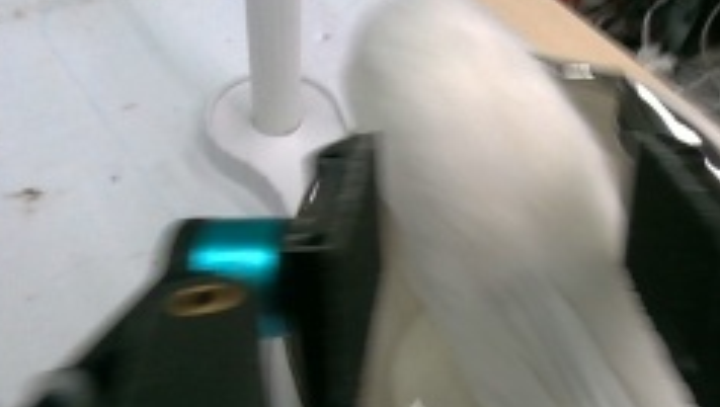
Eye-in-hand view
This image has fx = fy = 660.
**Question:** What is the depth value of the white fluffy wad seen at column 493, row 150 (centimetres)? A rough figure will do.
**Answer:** 11

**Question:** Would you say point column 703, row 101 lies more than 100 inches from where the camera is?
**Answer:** Nope.

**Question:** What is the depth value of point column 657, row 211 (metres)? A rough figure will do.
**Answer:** 0.10

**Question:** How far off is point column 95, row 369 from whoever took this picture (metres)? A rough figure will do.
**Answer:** 0.07

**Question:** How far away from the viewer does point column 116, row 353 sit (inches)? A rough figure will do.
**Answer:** 3

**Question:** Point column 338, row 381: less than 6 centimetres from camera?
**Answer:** Nope.

